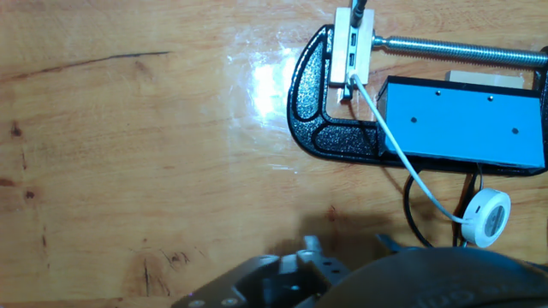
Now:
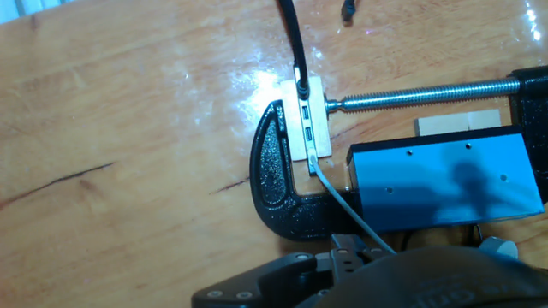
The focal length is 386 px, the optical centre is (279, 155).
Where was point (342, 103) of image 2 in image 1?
[387, 41]
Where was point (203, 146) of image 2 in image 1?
[252, 55]
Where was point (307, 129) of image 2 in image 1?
[351, 55]
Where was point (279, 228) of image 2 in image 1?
[304, 141]
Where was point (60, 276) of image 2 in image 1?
[98, 143]
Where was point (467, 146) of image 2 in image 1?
[489, 99]
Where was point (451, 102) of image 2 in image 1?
[483, 64]
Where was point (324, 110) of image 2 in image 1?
[370, 43]
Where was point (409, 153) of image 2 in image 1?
[437, 93]
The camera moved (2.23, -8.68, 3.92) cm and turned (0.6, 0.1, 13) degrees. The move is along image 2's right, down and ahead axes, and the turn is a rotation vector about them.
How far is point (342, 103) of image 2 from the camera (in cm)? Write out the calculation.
Same point in image 1: (387, 41)
Lens distortion: small
With the camera's turn undone = (387, 41) rotated by (-0.6, -0.1, -13) degrees = (358, 24)
Disparity in y = 24 − 103 = -79 px
Pixels from centre = 24 − 155 = -131 px
Depth = (focal length × move down − pixels from centre × move ahead) / disparity = (386 × (-8.68) − (-131) × 3.92) / (-79) = (-3350.48 − (-513.52)) / (-79) = -2836.96 / (-79) = 35.9 cm
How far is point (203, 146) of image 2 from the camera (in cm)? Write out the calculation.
Same point in image 1: (252, 55)
Lens distortion: small
With the camera's turn undone = (252, 55) rotated by (-0.6, -0.1, -13) degrees = (230, 68)
Disparity in y = 68 − 146 = -78 px
Pixels from centre = 68 − 155 = -87 px
Depth = (focal length × move down − pixels from centre × move ahead) / disparity = (386 × (-8.68) − (-87) × 3.92) / (-78) = (-3350.48 − (-341.04)) / (-78) = -3009.44 / (-78) = 38.6 cm
